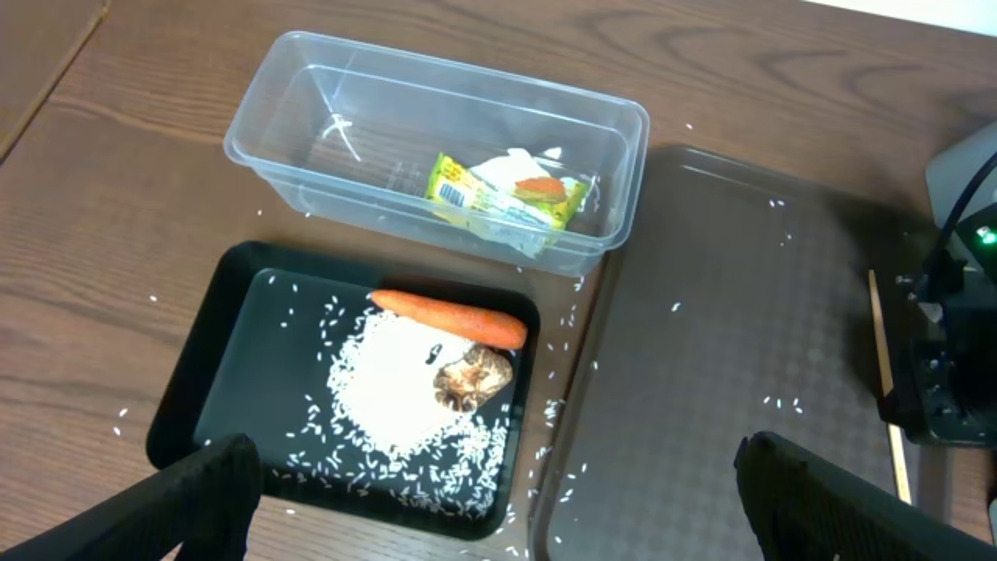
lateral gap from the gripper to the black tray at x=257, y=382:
8 inches left
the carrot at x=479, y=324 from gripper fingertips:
13 inches
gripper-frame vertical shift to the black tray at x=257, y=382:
7 inches down
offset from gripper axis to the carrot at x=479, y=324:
1 inch left / 6 inches down
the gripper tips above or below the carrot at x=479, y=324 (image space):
below
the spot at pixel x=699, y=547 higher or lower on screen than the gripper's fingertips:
lower
